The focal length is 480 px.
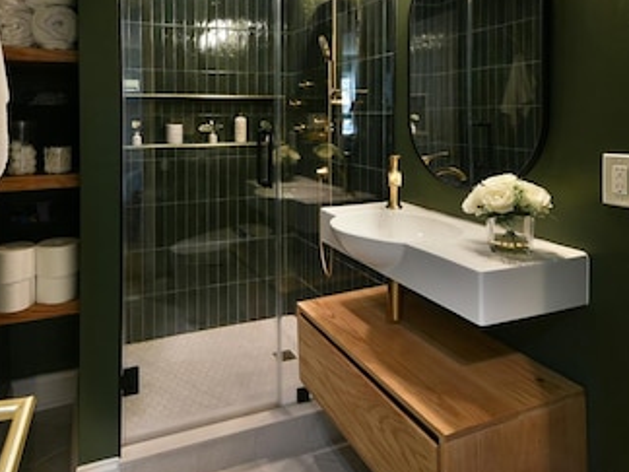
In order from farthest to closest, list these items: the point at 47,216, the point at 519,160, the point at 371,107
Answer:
the point at 371,107 > the point at 47,216 > the point at 519,160

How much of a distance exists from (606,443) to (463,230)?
76 cm

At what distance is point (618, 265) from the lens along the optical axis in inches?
55.6

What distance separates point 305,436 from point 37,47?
6.15ft

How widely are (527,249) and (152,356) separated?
1853 millimetres

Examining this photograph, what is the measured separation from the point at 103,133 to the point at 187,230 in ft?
3.39

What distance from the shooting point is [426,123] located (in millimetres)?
2055

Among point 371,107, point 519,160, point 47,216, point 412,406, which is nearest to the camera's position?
point 412,406

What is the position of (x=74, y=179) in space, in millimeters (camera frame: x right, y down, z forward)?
(-899, -215, 1686)

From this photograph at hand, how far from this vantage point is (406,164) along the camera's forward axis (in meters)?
2.23

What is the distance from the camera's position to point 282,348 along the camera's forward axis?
7.80 feet

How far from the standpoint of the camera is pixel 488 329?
1881 mm

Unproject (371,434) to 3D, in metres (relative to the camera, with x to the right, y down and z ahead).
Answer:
(0.17, 0.61, 1.58)

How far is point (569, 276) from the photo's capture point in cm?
147

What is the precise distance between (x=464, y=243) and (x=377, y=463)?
0.74m

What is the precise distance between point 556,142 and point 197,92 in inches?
70.5

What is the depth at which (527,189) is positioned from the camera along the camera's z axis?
1441mm

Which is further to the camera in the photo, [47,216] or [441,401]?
[47,216]

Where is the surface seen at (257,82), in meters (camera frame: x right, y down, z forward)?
(-0.34, -0.88, 2.64)

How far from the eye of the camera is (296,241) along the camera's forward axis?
2.60m

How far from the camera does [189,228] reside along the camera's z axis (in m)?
2.56

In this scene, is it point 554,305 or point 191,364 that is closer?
point 554,305

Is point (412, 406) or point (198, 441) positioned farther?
point (198, 441)
